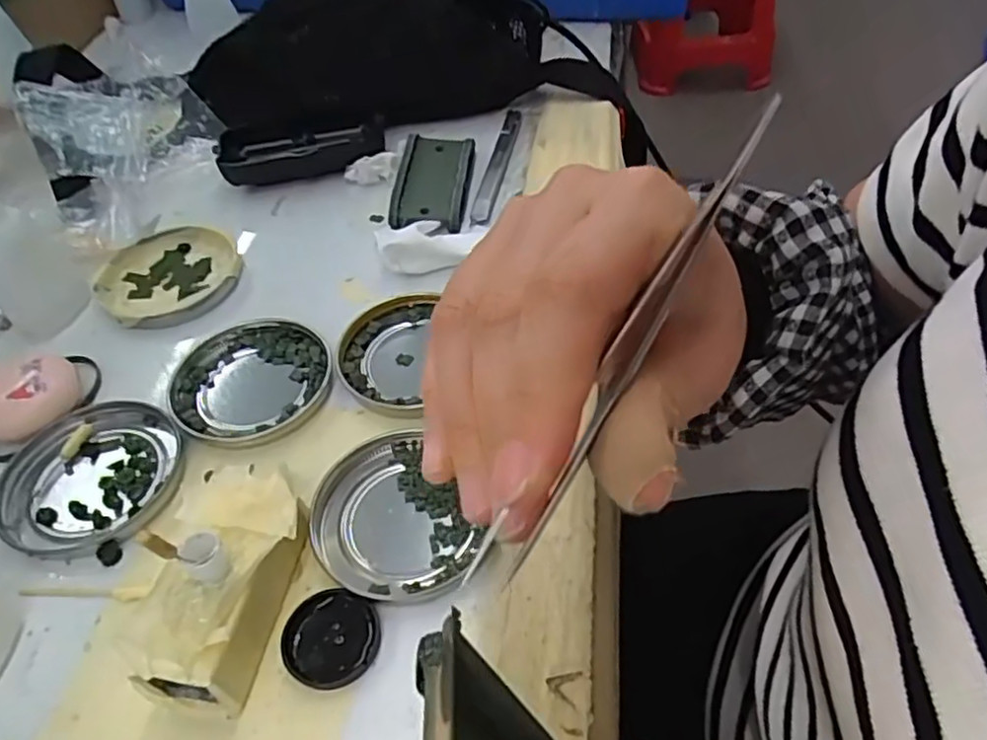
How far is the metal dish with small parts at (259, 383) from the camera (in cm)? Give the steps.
Endpoints: (168, 386), (330, 386)
Real size ≈ 8.2 cm
Size in the image = 330 − 168 = 162 px
Focal length ≈ 690 px
Depth = focal length × real size ÷ size in the image = 690 × 8.2 ÷ 162 = 34.9 cm
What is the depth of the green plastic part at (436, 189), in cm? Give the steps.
Endpoints: (448, 139), (448, 232)
Real size ≈ 6.1 cm
Size in the image = 232 − 139 = 93 px
Depth = focal length × real size ÷ size in the image = 690 × 6.1 ÷ 93 = 45.3 cm
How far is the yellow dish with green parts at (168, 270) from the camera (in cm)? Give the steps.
Endpoints: (104, 309), (235, 244)
Real size ≈ 8.7 cm
Size in the image = √((235 − 104)² + (309 − 244)²) = 146 px
Depth = focal length × real size ÷ size in the image = 690 × 8.7 ÷ 146 = 41.1 cm
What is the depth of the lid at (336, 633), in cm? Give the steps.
Endpoints: (330, 588), (330, 690)
Real size ≈ 3.8 cm
Size in the image = 690 − 588 = 102 px
Depth = focal length × real size ÷ size in the image = 690 × 3.8 ÷ 102 = 25.7 cm
